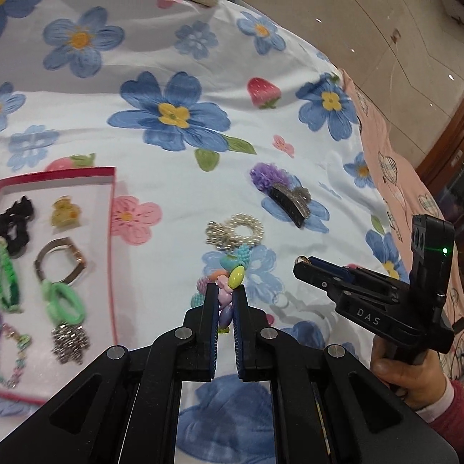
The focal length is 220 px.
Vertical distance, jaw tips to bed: 4.4 inches
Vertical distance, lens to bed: 9.0 inches
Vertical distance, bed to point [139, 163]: 0.0 inches
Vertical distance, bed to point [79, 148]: 0.0 inches
